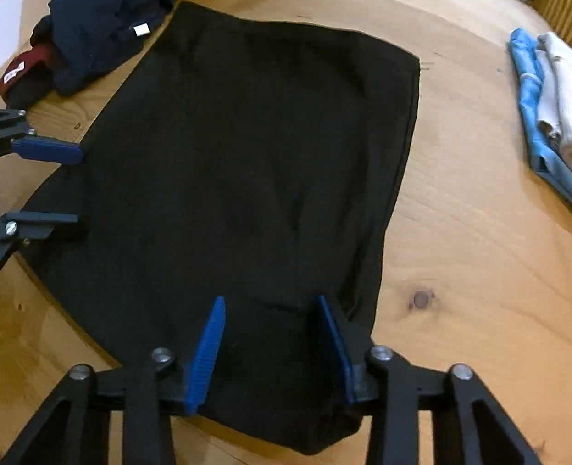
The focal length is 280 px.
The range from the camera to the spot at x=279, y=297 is 5 inches.
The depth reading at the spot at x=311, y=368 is 4 inches.
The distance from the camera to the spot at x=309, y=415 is 4 inches.
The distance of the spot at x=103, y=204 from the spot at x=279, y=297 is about 5 inches.
